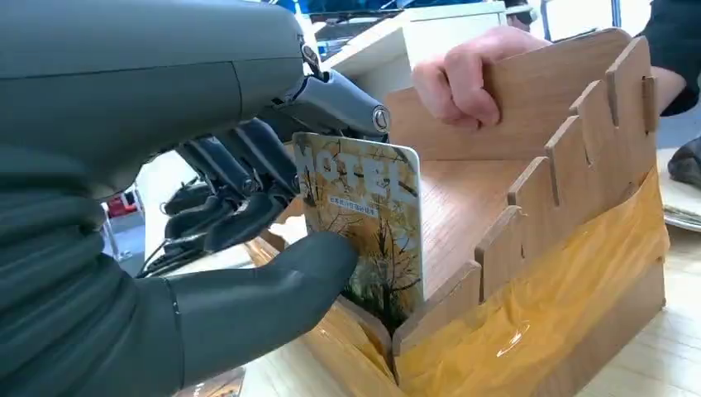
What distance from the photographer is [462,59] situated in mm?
137

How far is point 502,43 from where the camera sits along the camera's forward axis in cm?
13.5

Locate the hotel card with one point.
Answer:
(368, 218)
